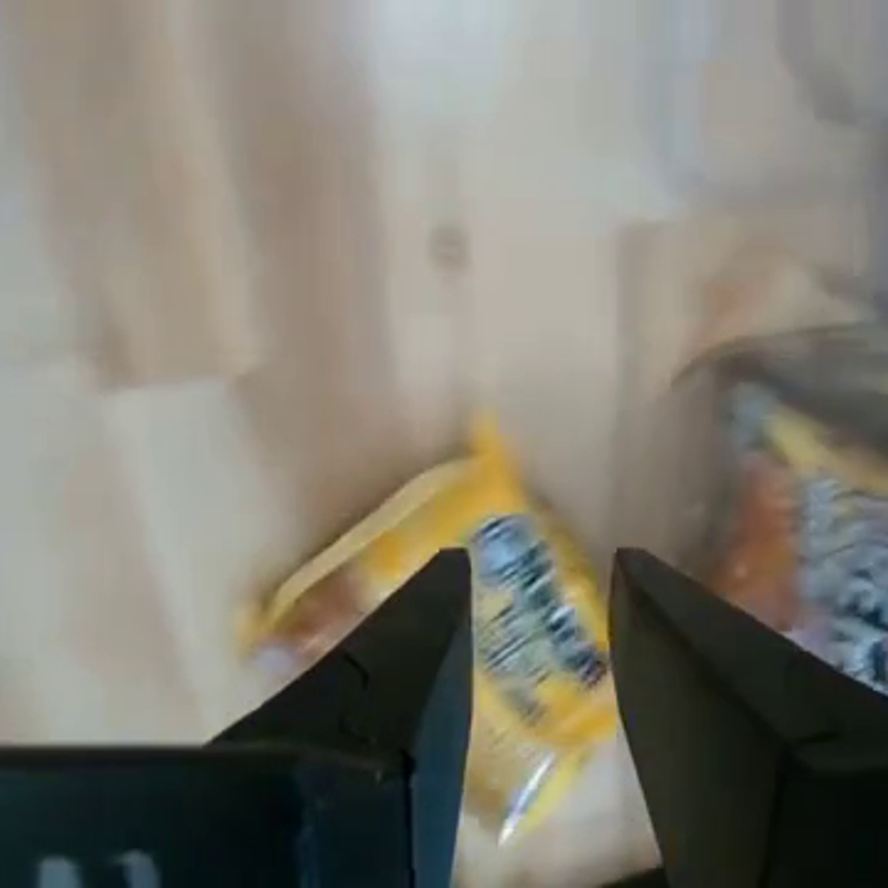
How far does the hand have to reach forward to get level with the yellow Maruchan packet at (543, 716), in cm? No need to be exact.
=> 11 cm.
